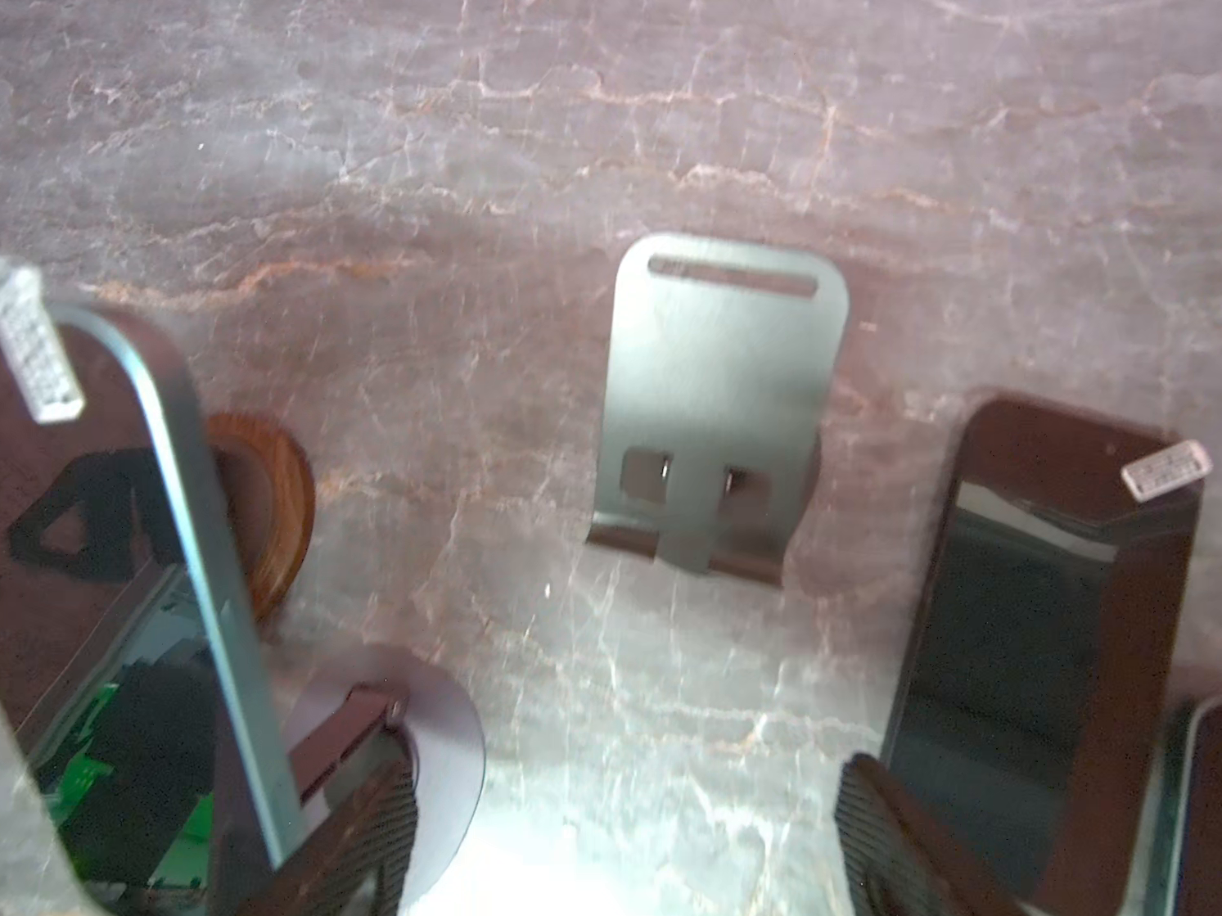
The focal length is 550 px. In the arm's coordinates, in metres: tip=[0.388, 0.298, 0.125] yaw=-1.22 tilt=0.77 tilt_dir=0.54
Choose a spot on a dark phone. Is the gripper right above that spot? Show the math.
Dark phone: at (1029, 701)
Going straight down, the gripper lands at: (668, 717)
Gap right in the picture ~ 0.116 m
Gap up in the picture ~ 0.006 m
Picture right, in the arm's axes = (cos(yaw), sin(yaw)) = (cos(-1.22), sin(-1.22)) = (0.344, -0.939)
Picture up, in the arm's axes = (-sin(yaw), cos(yaw)) = (0.939, 0.344)
Move = gap right * picture right + gap up * picture up = 0.116 * (0.344, -0.939) + 0.006 * (0.939, 0.344) = (0.046, -0.107) m
New position = tip + move = (0.388, 0.298) + (0.046, -0.107) = (0.434, 0.191) m
Length of the move = sqrt(0.046**2 + (-0.107)**2) = 0.116 m
Lined up (within 0.02 m)? 0.116 >= 0.02, so no
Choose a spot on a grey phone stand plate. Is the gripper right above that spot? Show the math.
Grey phone stand plate: at (728, 315)
Going straight down, the gripper lands at: (668, 717)
Gap right in the picture ~ 0.025 m
Gap up in the picture ~ 0.097 m
Picture right, in the arm's axes = (cos(yaw), sin(yaw)) = (cos(-1.22), sin(-1.22)) = (0.344, -0.939)
Picture up, in the arm's axes = (-sin(yaw), cos(yaw)) = (0.939, 0.344)
Move = gap right * picture right + gap up * picture up = 0.025 * (0.344, -0.939) + 0.097 * (0.939, 0.344) = (0.100, 0.010) m
New position = tip + move = (0.388, 0.298) + (0.100, 0.010) = (0.488, 0.308) m
Length of the move = sqrt(0.100**2 + 0.010**2) = 0.100 m
Lined up (within 0.02 m)? 0.100 >= 0.02, so no
